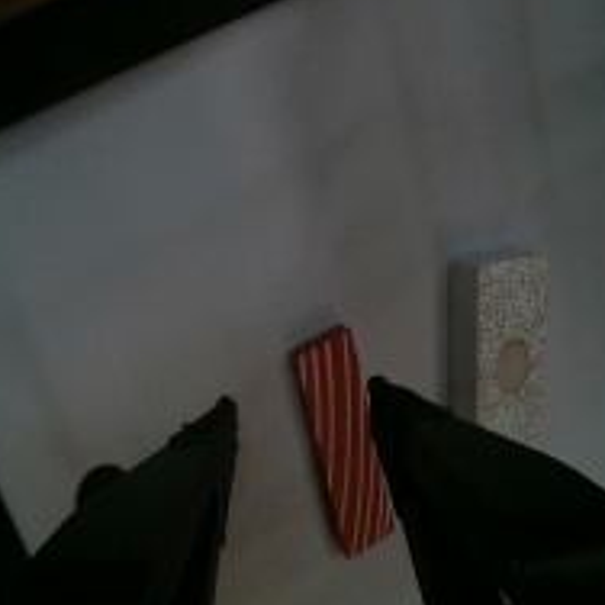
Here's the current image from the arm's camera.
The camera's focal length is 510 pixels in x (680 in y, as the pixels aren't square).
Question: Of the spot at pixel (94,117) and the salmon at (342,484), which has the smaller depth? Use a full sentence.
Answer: Of the salmon at (342,484) and the spot at pixel (94,117), the one nearer the lens is the spot at pixel (94,117).

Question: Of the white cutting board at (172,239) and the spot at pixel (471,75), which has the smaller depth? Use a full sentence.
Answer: Of the spot at pixel (471,75) and the white cutting board at (172,239), the one nearer the lens is the white cutting board at (172,239).

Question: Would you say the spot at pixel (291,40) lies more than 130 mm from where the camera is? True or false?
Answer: true

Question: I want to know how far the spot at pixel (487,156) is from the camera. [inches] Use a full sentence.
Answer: The distance from the camera to the spot at pixel (487,156) is 9.1 in.

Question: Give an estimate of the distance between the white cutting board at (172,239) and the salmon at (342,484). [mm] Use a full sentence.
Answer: The distance of the white cutting board at (172,239) from the salmon at (342,484) is about 105 mm.

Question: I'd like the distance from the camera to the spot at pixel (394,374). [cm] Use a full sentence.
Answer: The estimated depth of the spot at pixel (394,374) from the camera is 22.9 cm.

